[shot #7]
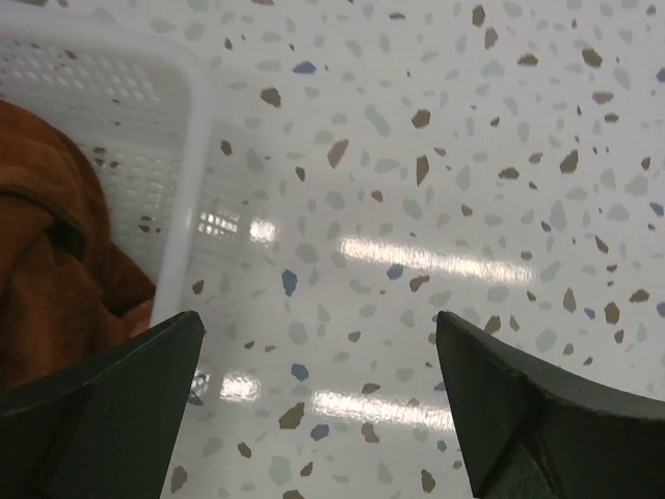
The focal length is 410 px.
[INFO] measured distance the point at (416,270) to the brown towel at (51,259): 25 centimetres
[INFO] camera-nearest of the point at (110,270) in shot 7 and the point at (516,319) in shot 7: the point at (110,270) in shot 7
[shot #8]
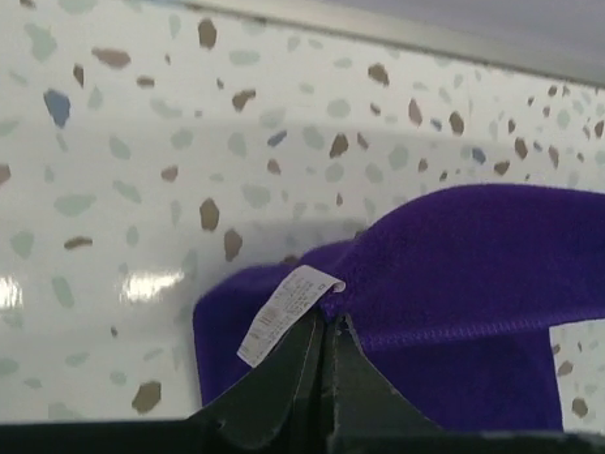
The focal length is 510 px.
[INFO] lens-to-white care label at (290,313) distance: 14 centimetres
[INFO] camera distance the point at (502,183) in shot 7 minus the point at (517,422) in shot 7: 27 centimetres
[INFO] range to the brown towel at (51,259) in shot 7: 20 centimetres
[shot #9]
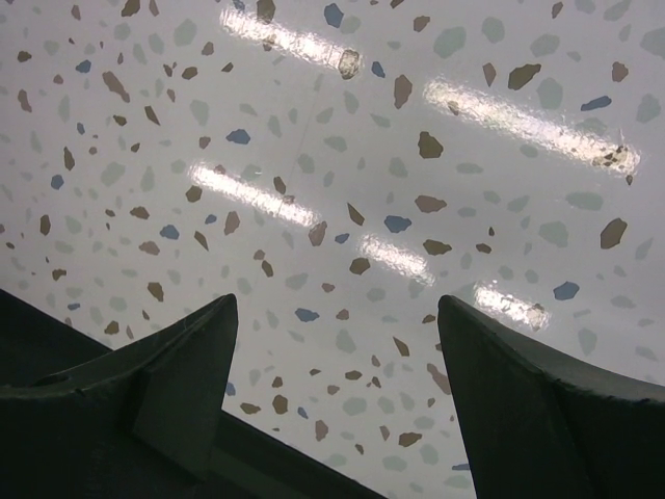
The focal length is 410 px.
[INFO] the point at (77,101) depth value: 34 centimetres
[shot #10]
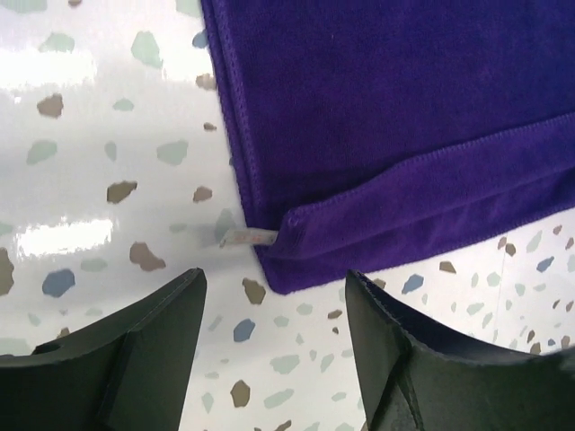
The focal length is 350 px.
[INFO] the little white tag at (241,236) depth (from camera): 19 centimetres
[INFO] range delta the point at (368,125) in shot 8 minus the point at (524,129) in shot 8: -6 centimetres
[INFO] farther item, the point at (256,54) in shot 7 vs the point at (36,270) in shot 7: the point at (256,54) in shot 7
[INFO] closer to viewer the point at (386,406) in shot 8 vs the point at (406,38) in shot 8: the point at (386,406) in shot 8
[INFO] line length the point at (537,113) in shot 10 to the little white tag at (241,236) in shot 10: 22 centimetres
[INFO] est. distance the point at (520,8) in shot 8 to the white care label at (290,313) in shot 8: 38 centimetres
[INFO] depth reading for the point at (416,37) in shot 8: 40 centimetres
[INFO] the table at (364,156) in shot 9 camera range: 29 centimetres
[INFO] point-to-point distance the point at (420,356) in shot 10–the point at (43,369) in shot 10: 6 centimetres
